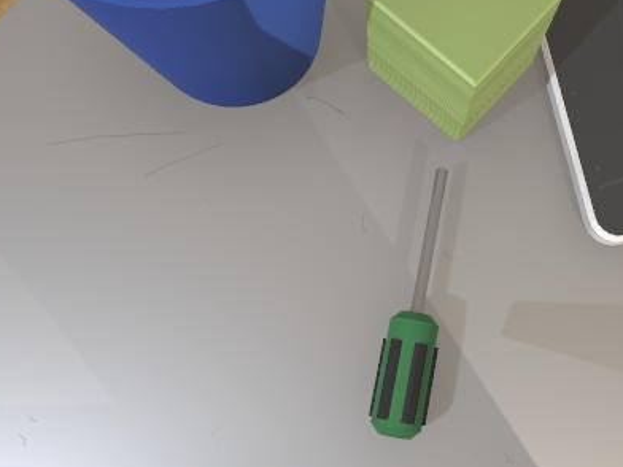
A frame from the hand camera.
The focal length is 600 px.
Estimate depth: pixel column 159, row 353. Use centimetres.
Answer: It's 21.2cm away.
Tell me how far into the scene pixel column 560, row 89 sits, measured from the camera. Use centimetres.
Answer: Approximately 21.2cm.
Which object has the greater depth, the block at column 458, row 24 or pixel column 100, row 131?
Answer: Pixel column 100, row 131 is farther.
